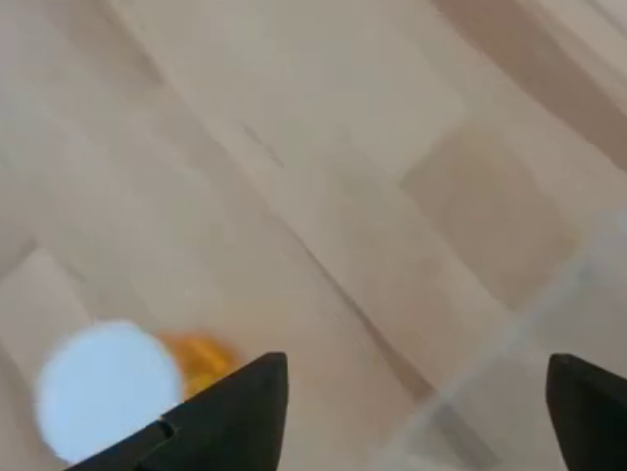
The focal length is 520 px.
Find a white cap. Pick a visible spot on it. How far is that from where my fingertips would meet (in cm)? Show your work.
Where the fingertips would meet: pixel (426, 373), depth ≈ 10.9 cm
White cap: pixel (110, 374), depth ≈ 16.8 cm
Ahead = object depth - fingertip depth = 16.8 - 10.9 = 5.9 cm
Right of the fingertips ≈ -9.6 cm
Down from the fingertips ≈ 1.1 cm
Straight-line distance = sqrt(ahead^2 + right^2 + down^2) = sqrt(5.9^2 + (-9.6)^2 + 1.1^2) = 11.3 cm
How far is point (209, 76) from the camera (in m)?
0.239
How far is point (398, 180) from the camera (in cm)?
22.8
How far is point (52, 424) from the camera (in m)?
0.165
